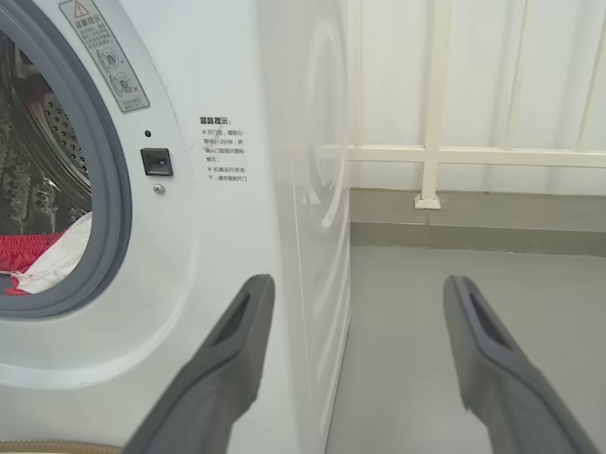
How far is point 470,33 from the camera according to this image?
119.8 centimetres

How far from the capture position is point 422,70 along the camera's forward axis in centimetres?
124.0

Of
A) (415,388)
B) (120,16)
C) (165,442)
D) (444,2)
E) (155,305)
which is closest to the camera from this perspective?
(165,442)

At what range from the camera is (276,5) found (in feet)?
0.996

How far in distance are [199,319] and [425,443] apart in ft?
1.450

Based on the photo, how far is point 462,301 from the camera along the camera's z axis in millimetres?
92

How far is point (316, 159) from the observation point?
0.461 m

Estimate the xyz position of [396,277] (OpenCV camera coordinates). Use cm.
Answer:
(23.3, 12.8, 106.9)

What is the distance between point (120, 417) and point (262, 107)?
381mm

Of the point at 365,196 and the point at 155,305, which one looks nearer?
the point at 155,305

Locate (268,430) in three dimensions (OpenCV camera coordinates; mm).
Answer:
(-37, 211, 438)

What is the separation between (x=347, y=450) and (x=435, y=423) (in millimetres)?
150

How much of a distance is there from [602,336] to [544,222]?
41.4 centimetres

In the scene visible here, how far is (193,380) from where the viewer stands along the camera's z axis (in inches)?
3.00

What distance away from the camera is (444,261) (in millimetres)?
1128

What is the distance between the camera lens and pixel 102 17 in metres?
0.316

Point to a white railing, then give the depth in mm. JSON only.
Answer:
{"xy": [573, 158], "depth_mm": 1158}

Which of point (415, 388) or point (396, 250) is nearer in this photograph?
point (415, 388)
